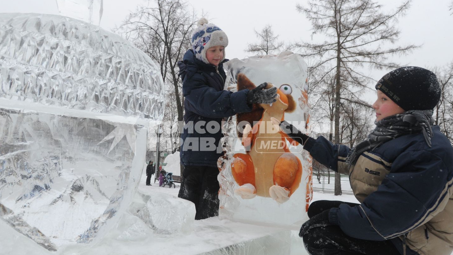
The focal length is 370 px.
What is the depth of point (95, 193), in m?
1.496
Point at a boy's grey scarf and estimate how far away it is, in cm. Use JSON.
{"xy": [395, 131], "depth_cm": 160.7}
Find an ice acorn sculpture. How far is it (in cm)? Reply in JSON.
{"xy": [54, 112], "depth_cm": 142.4}
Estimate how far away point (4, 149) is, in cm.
136.9
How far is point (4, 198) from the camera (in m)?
1.367
